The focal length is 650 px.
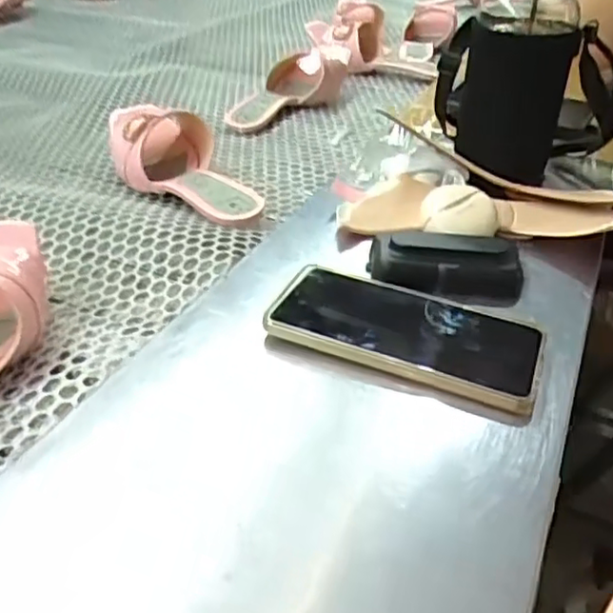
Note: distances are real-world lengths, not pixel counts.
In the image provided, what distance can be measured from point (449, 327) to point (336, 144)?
405 mm

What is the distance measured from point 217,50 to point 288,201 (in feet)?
1.681

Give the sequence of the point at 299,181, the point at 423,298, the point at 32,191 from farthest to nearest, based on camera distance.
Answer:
the point at 299,181 → the point at 32,191 → the point at 423,298

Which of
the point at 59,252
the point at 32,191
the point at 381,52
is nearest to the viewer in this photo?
the point at 59,252

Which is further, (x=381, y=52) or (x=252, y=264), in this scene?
(x=381, y=52)

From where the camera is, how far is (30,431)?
37.1 centimetres

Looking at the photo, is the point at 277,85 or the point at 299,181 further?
the point at 277,85

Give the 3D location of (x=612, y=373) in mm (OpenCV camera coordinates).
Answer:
(740, 162, 1576)

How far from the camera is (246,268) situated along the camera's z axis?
1.562 ft

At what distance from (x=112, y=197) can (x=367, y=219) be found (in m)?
0.255

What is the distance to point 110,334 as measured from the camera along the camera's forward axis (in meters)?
0.441

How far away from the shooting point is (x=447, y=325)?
41.3 cm

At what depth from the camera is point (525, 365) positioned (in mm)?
383

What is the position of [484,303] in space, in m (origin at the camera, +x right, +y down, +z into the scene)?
(0.124, -0.002, 0.452)

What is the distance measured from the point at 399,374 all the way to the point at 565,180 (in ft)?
1.199

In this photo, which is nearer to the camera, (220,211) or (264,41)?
(220,211)

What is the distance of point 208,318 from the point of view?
0.431m

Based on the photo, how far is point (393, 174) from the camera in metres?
0.596

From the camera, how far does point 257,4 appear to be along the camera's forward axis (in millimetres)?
1393

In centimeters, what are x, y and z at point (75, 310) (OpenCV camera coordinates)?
(-16.7, 0.3, 47.2)

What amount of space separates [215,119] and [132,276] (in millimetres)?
386

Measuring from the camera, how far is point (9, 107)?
794mm

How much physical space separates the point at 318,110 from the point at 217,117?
0.132 meters
